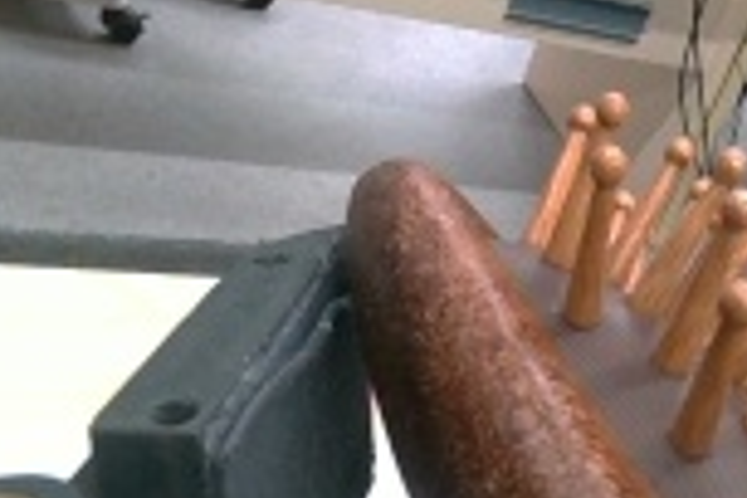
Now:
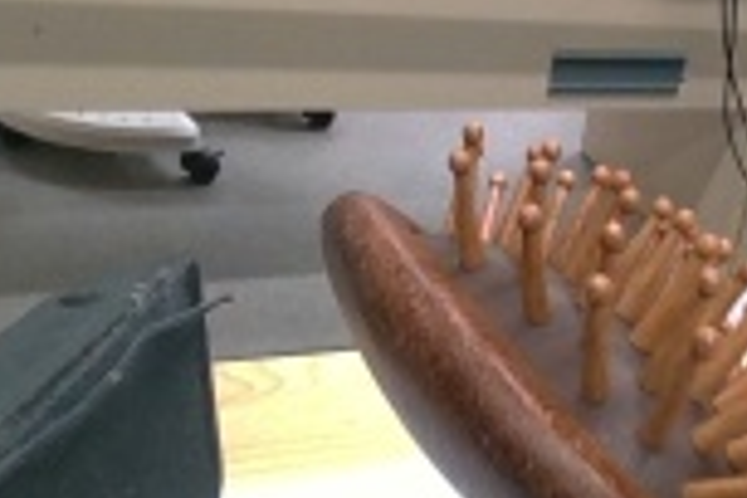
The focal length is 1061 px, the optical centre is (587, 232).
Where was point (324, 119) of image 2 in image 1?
[262, 0]
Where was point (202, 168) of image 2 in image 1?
[123, 28]
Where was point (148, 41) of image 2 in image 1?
out of view
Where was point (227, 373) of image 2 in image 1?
[124, 285]
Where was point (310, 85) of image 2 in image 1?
out of view
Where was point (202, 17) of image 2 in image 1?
out of view
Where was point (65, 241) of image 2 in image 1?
out of view
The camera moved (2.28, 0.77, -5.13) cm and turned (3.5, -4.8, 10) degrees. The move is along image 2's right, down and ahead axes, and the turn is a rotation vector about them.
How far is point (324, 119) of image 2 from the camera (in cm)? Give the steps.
In image 1: (262, 0)
Lens distortion: small
Corrected for the turn = (262, 0) rotated by (-3.5, 4.8, -10) degrees = (331, 121)
Disparity in x = 331 - 324 = 7 px, too small to triangulate
Estimated depth: about 205.7 cm
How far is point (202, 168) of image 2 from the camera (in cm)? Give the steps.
In image 1: (123, 28)
Lens distortion: small
Corrected for the turn = (123, 28) rotated by (-3.5, 4.8, -10) degrees = (207, 172)
Disparity in x = 207 - 202 = 5 px, too small to triangulate
Estimated depth: about 176.5 cm
